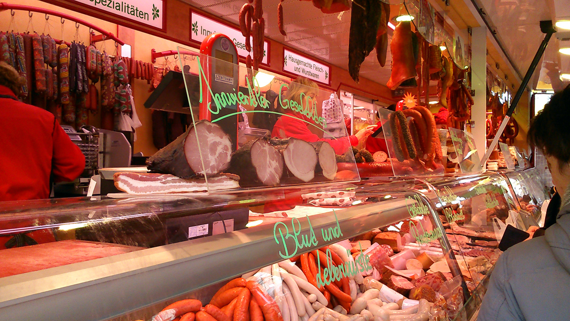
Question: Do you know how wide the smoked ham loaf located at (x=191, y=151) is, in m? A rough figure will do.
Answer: 0.13 m

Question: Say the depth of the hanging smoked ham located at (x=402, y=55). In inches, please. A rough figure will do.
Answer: 95 in

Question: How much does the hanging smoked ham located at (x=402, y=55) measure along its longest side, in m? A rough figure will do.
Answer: 0.37 m

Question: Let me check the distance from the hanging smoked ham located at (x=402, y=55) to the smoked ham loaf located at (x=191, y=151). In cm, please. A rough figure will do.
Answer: 167 cm

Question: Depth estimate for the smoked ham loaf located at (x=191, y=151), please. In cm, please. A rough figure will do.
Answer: 113 cm

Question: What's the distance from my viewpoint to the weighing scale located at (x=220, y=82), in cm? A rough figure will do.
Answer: 121 cm

